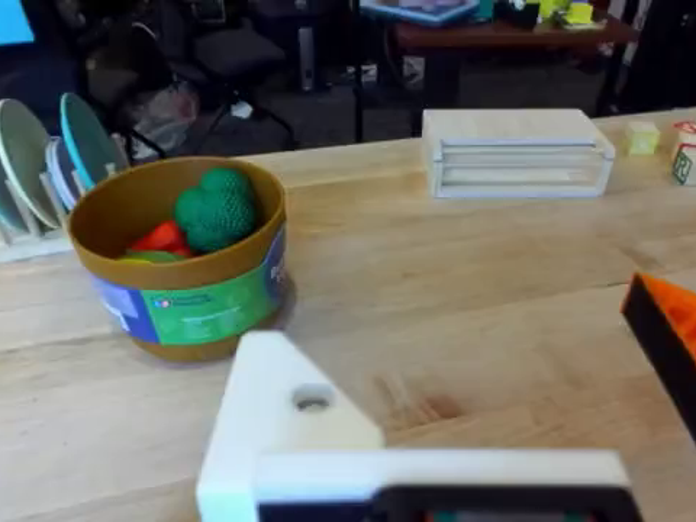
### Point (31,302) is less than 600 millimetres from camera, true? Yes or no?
Yes

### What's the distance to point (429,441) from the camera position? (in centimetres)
32.4

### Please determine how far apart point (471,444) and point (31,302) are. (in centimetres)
36.3

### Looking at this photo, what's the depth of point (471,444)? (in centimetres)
32.1

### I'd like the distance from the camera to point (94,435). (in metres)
0.340

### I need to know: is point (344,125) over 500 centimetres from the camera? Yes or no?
No

